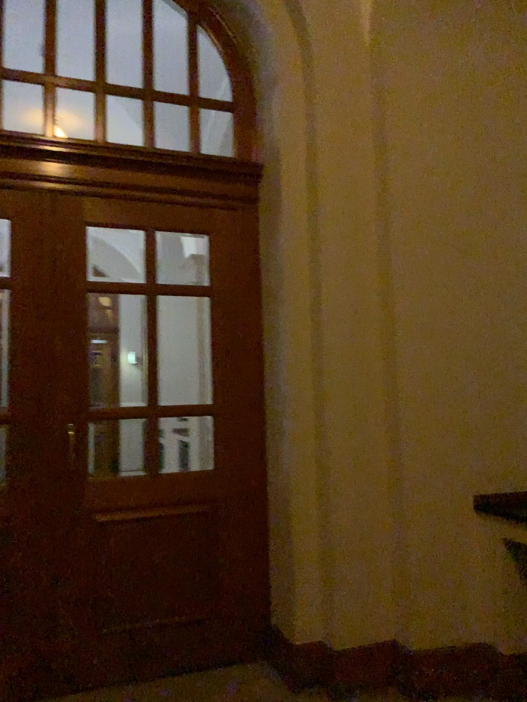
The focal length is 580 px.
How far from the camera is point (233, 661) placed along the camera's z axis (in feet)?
10.6

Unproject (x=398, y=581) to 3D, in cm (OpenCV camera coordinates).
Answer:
(69, 121, 296)

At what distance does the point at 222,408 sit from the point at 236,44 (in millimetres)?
2119

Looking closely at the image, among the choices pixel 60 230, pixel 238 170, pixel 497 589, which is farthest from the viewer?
pixel 238 170

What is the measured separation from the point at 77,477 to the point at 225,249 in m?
1.52

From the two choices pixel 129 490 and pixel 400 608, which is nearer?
pixel 400 608

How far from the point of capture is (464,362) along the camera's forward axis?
10.2ft

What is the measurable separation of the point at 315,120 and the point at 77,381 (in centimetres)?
192

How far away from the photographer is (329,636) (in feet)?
9.77

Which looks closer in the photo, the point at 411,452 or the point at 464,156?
the point at 411,452

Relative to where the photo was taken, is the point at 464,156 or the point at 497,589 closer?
the point at 497,589

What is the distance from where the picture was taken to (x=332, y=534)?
3.01 metres

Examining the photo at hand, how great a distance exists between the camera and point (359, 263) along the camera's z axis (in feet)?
10.3

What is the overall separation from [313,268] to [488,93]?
141 cm

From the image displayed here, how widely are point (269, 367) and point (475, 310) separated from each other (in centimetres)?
117

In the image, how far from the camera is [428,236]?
10.3ft

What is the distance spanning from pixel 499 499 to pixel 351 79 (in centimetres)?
238

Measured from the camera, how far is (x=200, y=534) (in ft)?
10.8

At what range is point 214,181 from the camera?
342 centimetres

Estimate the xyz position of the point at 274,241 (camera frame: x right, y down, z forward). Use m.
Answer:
(0.07, -0.58, 3.29)

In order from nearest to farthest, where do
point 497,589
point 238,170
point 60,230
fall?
1. point 497,589
2. point 60,230
3. point 238,170

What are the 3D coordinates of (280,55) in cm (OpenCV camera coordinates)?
(10, -160, 323)

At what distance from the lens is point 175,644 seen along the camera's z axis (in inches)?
125
